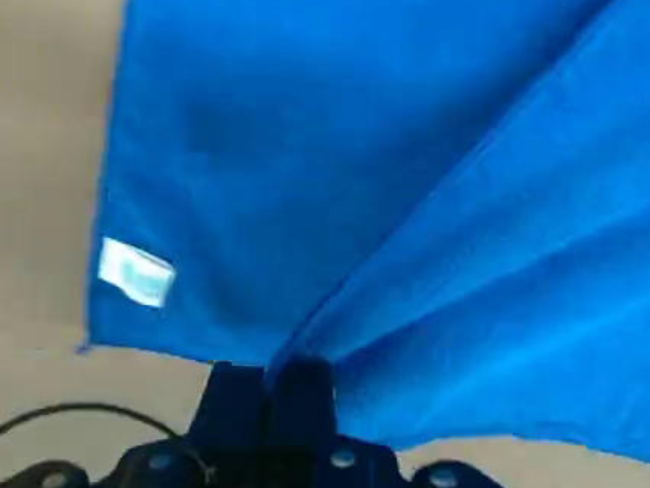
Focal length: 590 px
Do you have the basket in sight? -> Nope
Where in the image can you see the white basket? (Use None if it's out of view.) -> None
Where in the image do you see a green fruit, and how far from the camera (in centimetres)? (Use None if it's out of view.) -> None
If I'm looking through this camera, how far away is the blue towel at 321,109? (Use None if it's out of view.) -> 24.0 centimetres
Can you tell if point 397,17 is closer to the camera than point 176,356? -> Yep
